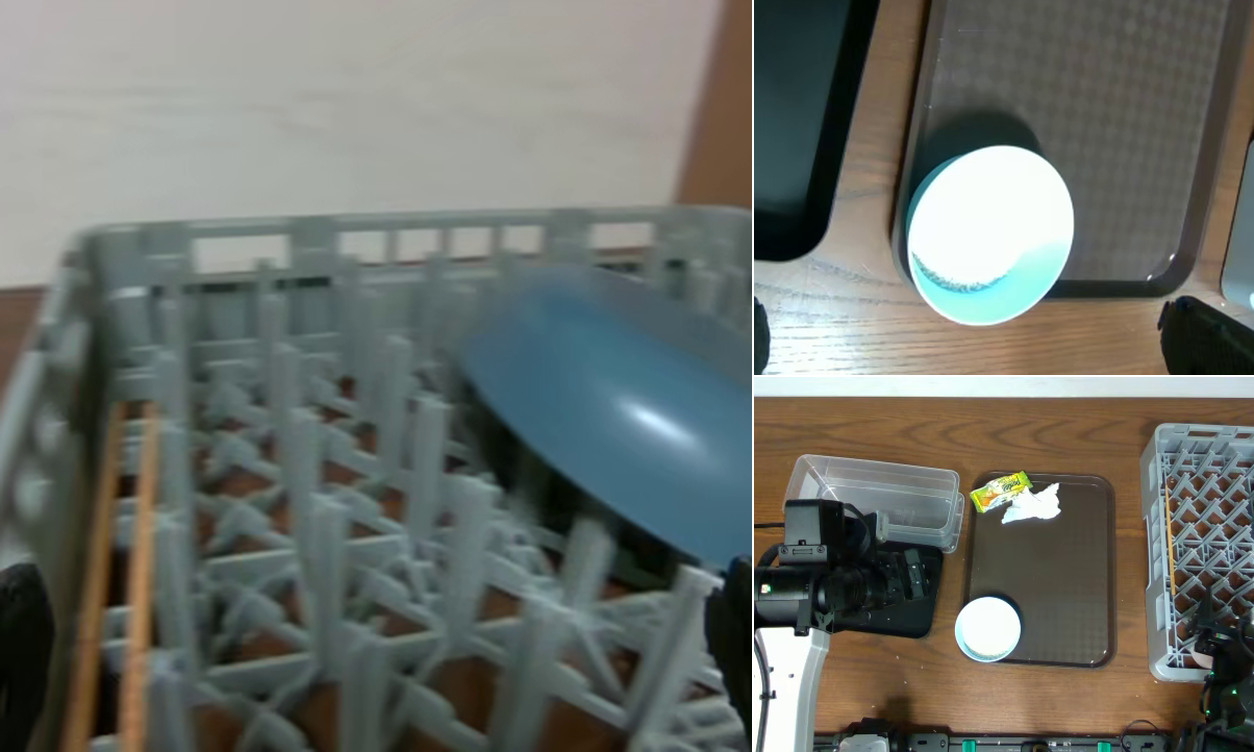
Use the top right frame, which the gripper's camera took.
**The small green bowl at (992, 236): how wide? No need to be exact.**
approx. 12 centimetres

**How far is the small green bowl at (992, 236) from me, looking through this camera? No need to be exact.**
approx. 34 centimetres

